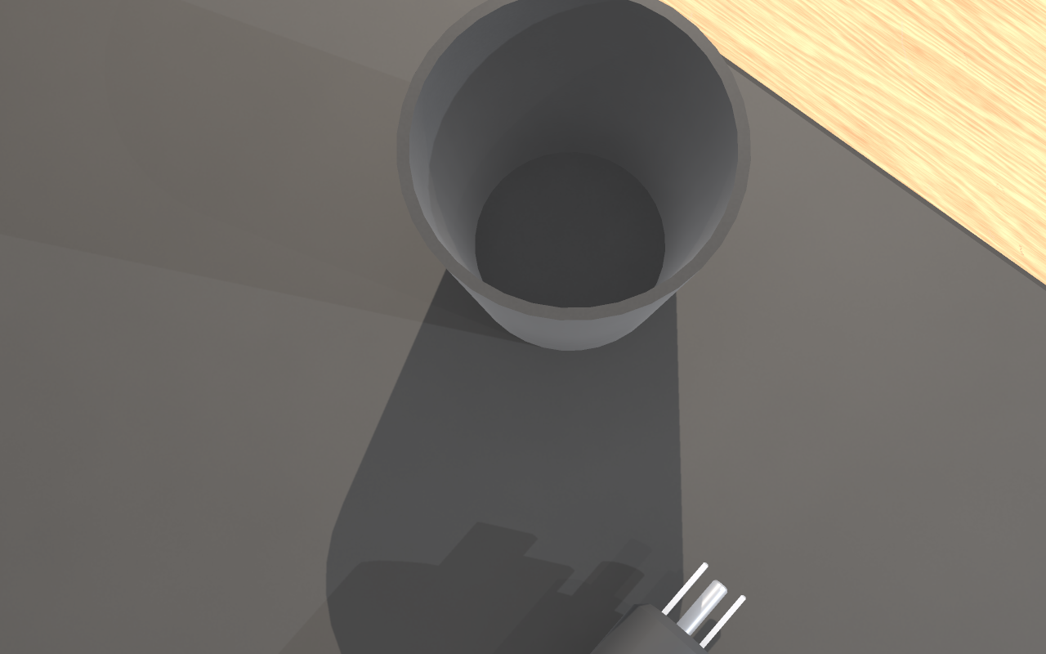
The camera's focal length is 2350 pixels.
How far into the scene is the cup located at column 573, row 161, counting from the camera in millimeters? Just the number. 650
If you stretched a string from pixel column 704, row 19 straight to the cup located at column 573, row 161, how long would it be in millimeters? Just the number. 787
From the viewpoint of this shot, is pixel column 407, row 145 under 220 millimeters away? No.
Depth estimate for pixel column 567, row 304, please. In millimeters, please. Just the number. 641
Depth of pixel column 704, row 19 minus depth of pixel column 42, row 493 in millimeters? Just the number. 782
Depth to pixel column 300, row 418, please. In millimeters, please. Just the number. 640
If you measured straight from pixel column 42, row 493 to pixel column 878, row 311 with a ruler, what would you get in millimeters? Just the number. 234
